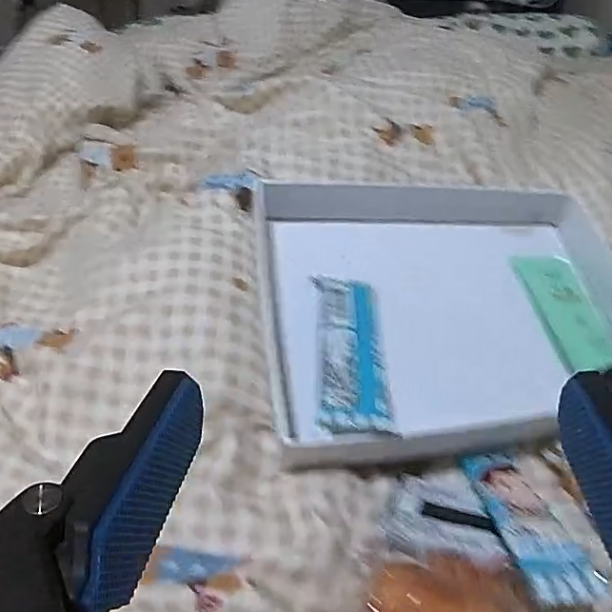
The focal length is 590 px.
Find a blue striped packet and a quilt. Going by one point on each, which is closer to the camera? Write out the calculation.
Blue striped packet: pixel (354, 359), depth ≈ 32.7 cm
Quilt: pixel (33, 245), depth ≈ 41.1 cm
Depths: 32.7 < 41.1
Closer: blue striped packet
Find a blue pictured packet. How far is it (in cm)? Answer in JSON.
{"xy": [533, 527], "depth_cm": 26.5}
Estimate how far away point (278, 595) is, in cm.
22.4
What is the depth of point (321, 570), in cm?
23.9
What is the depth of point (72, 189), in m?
0.484
